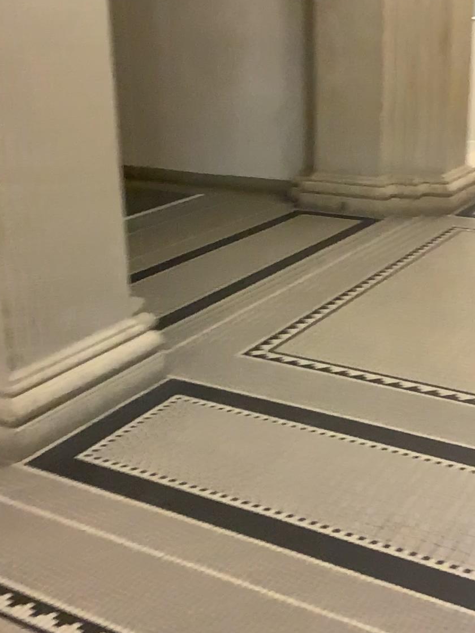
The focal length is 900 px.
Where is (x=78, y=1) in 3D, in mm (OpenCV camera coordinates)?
(-551, -1090, 3109)

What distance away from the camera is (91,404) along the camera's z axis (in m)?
3.45

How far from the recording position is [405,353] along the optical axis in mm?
3950

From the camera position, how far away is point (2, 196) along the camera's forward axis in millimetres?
3096

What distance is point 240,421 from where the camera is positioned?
340 cm

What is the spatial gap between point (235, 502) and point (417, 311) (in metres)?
1.91

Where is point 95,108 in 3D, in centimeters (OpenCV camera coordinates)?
(-52, -76, 329)

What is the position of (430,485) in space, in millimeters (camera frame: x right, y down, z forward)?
(626, 546, 2920)

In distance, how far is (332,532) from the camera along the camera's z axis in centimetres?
268

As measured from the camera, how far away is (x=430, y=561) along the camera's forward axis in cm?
252

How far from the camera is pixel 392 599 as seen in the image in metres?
2.38

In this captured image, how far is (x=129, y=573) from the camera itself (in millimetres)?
2521

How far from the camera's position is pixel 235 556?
8.48ft
